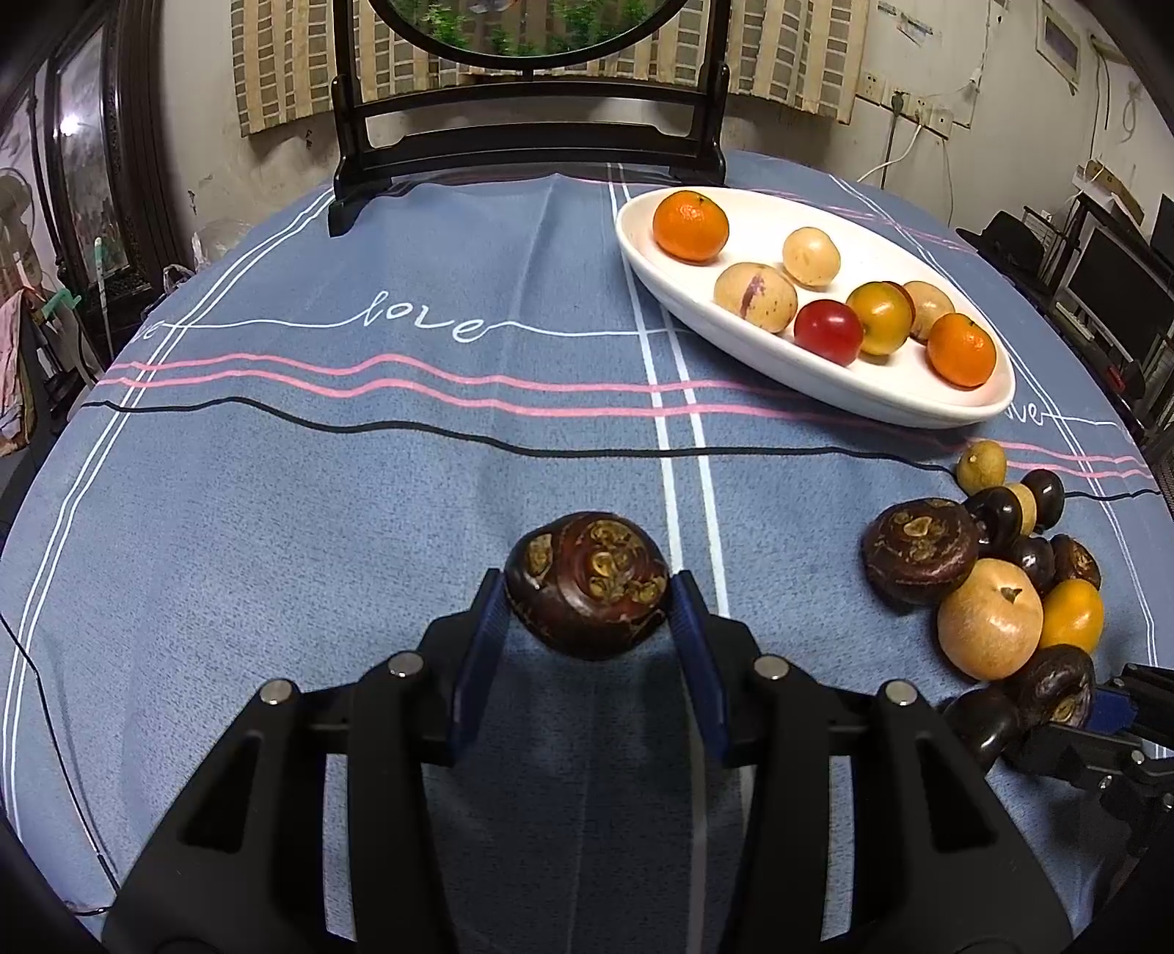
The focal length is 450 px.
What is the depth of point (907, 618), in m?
0.12
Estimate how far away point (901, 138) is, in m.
0.72
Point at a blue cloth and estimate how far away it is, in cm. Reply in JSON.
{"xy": [536, 336], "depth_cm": 19.9}
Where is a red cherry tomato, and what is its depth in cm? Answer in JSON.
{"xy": [829, 329], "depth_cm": 17.1}
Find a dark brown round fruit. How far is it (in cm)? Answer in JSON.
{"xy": [588, 577], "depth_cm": 10.7}
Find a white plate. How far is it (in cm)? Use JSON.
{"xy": [874, 392], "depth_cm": 13.7}
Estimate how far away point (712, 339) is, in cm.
17.8
